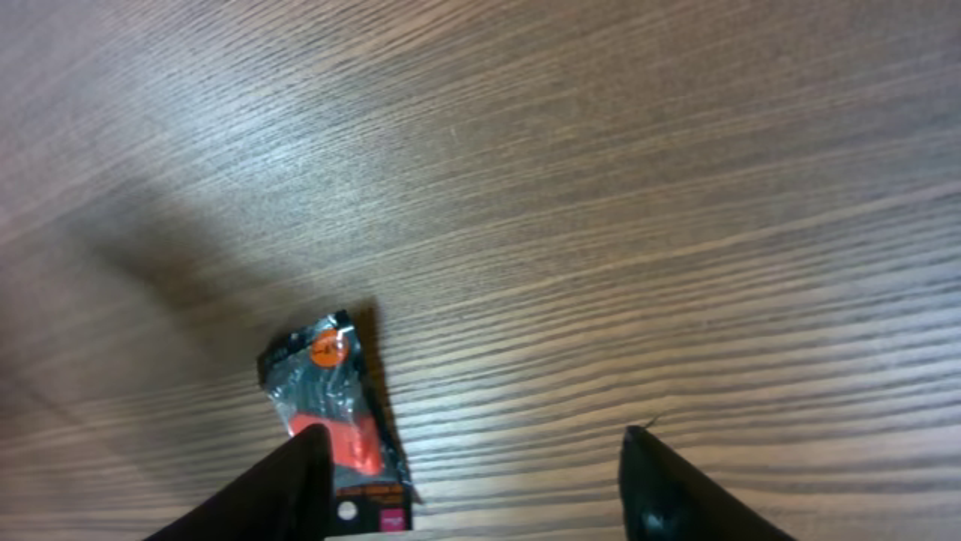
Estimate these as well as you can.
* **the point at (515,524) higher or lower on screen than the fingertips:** lower
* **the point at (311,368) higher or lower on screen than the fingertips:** higher
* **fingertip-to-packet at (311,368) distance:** 18.4 centimeters
